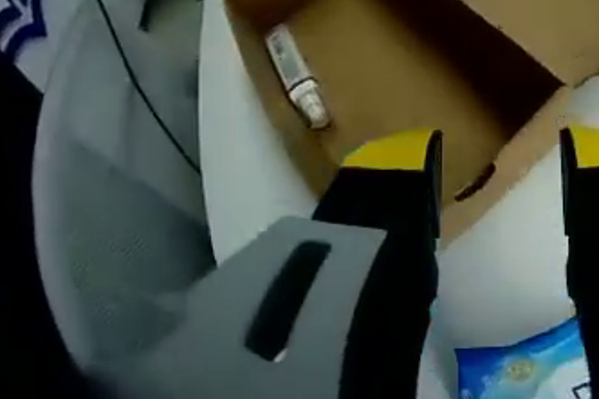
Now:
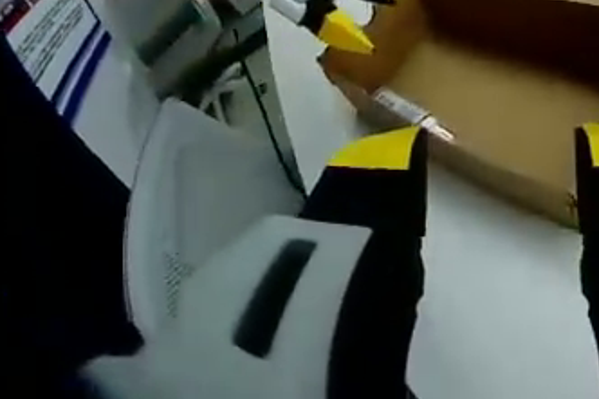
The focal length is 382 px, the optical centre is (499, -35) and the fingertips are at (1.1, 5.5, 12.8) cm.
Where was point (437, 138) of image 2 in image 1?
[301, 111]
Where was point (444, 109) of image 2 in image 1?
[334, 72]
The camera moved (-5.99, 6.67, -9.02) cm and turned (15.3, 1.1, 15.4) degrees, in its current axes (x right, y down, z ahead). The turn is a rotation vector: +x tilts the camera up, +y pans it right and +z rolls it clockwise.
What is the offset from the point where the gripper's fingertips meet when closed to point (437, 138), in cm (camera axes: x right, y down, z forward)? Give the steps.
In image 1: (301, 111)
Lens distortion: too large to triangulate
Depth ≈ 25.3 cm
Right of the camera ≈ -4.5 cm
Down from the camera ≈ 12.4 cm
From the fingertips = (right, down, depth) - fingertips = (-4.5, 12.4, 25.3) - (1.1, 5.5, 12.8) = (-5.6, 6.9, 12.5) cm
If I closed now, would that point be between the fingertips? no
